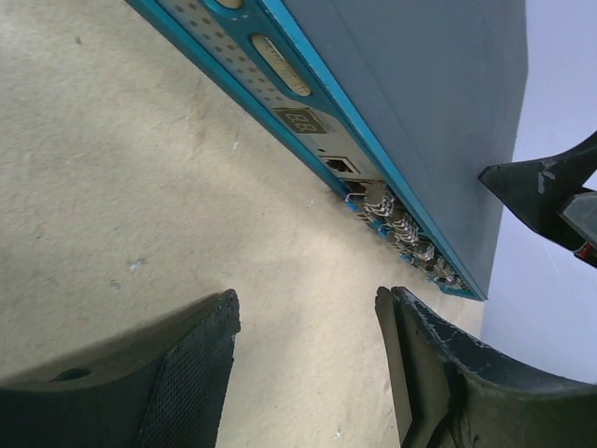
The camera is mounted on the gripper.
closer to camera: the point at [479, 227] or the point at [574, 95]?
The point at [479, 227]

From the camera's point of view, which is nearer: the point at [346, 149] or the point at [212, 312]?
The point at [212, 312]

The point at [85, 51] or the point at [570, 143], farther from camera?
The point at [570, 143]

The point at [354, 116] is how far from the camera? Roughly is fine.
Approx. 129 mm

